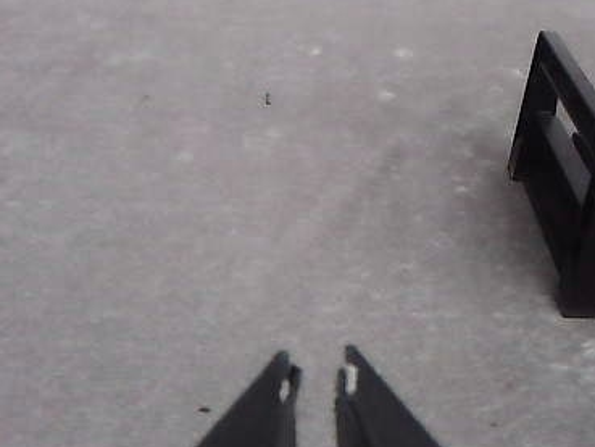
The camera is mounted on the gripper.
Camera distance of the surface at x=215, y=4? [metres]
Roughly 0.612 metres from the viewpoint.
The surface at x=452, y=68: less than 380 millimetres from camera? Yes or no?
no
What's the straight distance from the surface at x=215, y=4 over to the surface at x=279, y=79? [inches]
I get 6.3 inches.
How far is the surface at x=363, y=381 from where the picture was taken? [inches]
About 4.4 inches from the camera.
